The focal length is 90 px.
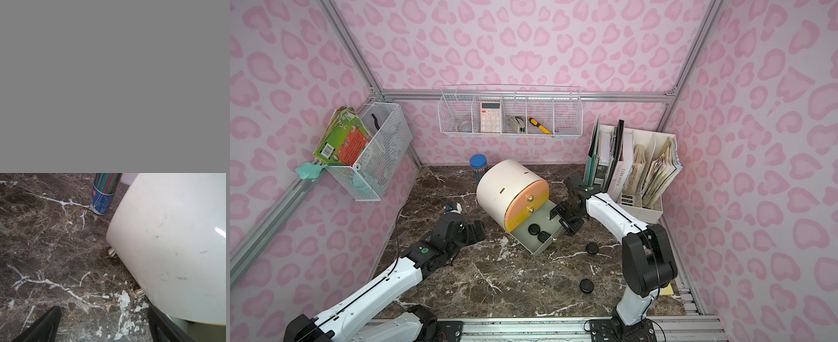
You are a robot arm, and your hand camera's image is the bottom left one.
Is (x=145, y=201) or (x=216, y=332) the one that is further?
(x=216, y=332)

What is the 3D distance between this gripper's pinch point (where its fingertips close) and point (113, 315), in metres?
0.16

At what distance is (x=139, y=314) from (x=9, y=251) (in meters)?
0.34

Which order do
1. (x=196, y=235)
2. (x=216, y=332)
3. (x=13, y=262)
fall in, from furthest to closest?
(x=216, y=332)
(x=13, y=262)
(x=196, y=235)

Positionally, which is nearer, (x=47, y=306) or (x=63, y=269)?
(x=47, y=306)

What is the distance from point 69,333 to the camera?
0.618 ft

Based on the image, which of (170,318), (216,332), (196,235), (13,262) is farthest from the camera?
(170,318)

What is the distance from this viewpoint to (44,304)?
187 millimetres

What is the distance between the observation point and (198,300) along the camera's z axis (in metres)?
0.12

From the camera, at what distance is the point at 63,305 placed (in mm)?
199

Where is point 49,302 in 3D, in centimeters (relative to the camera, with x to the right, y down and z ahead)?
(-13.6, 9.0, 19.2)

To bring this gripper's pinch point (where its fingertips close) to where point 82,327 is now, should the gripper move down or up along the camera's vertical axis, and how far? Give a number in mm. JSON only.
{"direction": "down", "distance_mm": 93}

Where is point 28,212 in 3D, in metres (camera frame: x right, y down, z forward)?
(-0.226, -0.112, 0.232)

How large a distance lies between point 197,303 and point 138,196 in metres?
0.13

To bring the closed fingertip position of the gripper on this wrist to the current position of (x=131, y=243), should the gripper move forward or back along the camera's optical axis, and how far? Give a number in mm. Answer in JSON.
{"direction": "forward", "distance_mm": 46}

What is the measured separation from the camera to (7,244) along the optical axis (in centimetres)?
19.4

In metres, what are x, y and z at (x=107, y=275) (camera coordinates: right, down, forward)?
(-0.017, 0.045, 0.257)

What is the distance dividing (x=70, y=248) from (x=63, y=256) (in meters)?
0.03

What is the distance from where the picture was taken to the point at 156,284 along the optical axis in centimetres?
14.6

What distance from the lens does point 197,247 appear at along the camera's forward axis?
0.10 metres

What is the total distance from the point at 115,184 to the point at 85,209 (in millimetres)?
117

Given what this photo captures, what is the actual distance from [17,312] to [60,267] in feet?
0.36

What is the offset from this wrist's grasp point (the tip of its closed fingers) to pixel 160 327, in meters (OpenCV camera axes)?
(0.048, 0.005, -0.012)

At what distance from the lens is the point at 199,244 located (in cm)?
9.4

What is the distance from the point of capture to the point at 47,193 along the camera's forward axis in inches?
10.59

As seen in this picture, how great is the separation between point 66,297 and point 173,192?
0.24 metres

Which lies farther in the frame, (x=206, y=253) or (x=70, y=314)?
(x=70, y=314)
